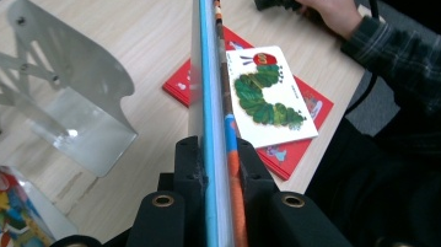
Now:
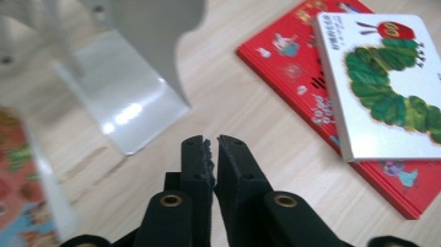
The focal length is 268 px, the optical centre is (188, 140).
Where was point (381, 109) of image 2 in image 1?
[259, 115]
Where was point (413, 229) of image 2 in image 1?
[288, 186]
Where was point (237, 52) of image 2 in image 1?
[163, 88]
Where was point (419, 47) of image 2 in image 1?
[280, 69]
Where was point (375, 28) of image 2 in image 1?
[252, 59]
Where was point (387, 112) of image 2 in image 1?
[263, 116]
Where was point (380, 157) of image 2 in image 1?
[264, 146]
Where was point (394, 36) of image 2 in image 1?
[264, 63]
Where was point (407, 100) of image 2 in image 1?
[274, 106]
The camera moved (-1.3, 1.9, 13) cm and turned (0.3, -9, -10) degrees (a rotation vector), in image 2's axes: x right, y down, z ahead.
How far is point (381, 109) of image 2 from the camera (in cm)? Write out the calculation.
Match in image 1: (259, 115)
Lens distortion: small
Corrected for the turn = (259, 115) rotated by (-0.3, 9, 10) degrees = (310, 132)
Disparity in x = 310 - 381 = -71 px
Pixels from centre = 310 - 188 = 122 px
Depth = (focal length · move right - pixels from centre · move ahead) / disparity = (268 · (-1.3) - 122 · 13) / (-71) = (-348.4 - 1586) / (-71) = -1934.4 / (-71) = 27.2 cm
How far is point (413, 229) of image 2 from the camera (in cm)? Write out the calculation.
Match in image 1: (288, 186)
Lens distortion: small
Corrected for the turn = (288, 186) rotated by (-0.3, 9, 10) degrees = (329, 213)
Disparity in x = 329 - 413 = -84 px
Pixels from centre = 329 - 188 = 141 px
Depth = (focal length · move right - pixels from centre · move ahead) / disparity = (268 · (-1.3) - 141 · 13) / (-84) = (-348.4 - 1833) / (-84) = -2181.4 / (-84) = 26.0 cm
